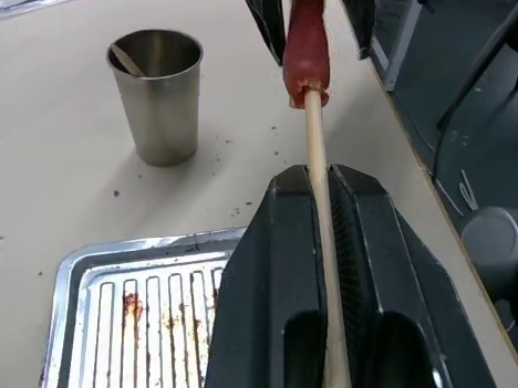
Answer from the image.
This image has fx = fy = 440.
> From where this photo was taken, how far away is the skewer in inches? Use a full sentence.
The camera sees the skewer at a depth of 3.8 inches.
> How long is the cup please in inches? Use a full sentence.
Along its longest axis, the cup measures 3.6 inches.
> Tell me how wide the cup is. Answer in inches. Use a full sentence.
Side to side, the width of the cup is about 2.1 inches.
